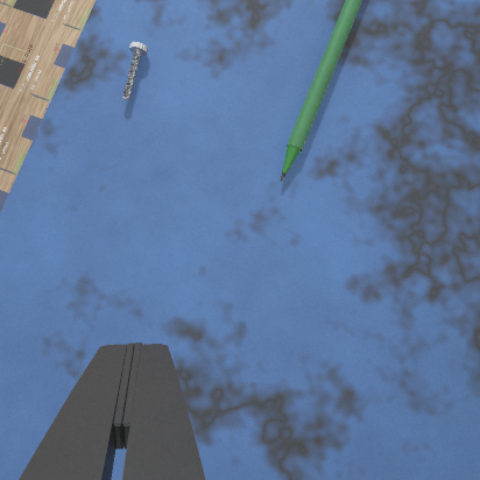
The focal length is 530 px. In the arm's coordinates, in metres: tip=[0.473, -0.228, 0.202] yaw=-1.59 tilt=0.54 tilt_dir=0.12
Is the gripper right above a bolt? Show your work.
Bolt: pixel (133, 69)
Spot straight below the gripper: (206, 318)
Gap right in the picture: about -0.045 m
Gap up in the picture: about 0.159 m
Picture right, in the arm's axes = (cos(yaw), sin(yaw)) = (cos(-1.59), sin(-1.59)) = (-0.019, -1.000)
Picture up, in the arm's axes = (-sin(yaw), cos(yaw)) = (1.000, -0.019)
Move = gap right * picture right + gap up * picture up = -0.045 * (-0.019, -1.000) + 0.159 * (1.000, -0.019) = (0.160, 0.042) m
Target = tip + move = (0.473, -0.228) + (0.160, 0.042) = (0.633, -0.186) m
Length of the move = sqrt(0.160^2 + 0.042^2) = 0.165 m
Lined up (within 0.02 m)? 0.165 >= 0.02, so no
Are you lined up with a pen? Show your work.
Pen: pixel (325, 70)
Spot straight below the gripper: (206, 318)
Gap right in the picture: about 0.077 m
Gap up in the picture: about 0.153 m
Picture right, in the arm's axes = (cos(yaw), sin(yaw)) = (cos(-1.59), sin(-1.59)) = (-0.019, -1.000)
Picture up, in the arm's axes = (-sin(yaw), cos(yaw)) = (1.000, -0.019)
Move = gap right * picture right + gap up * picture up = 0.077 * (-0.019, -1.000) + 0.153 * (1.000, -0.019) = (0.152, -0.080) m
Target = tip + move = (0.473, -0.228) + (0.152, -0.080) = (0.625, -0.308) m
Length of the move = sqrt(0.152^2 + (-0.080)^2) = 0.172 m
Lined up (within 0.02 m)? 0.172 >= 0.02, so no
